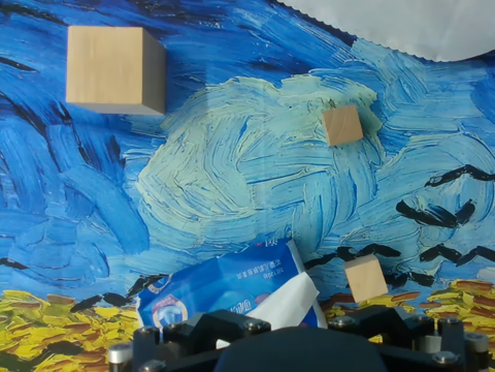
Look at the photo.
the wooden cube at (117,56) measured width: 0.078 meters
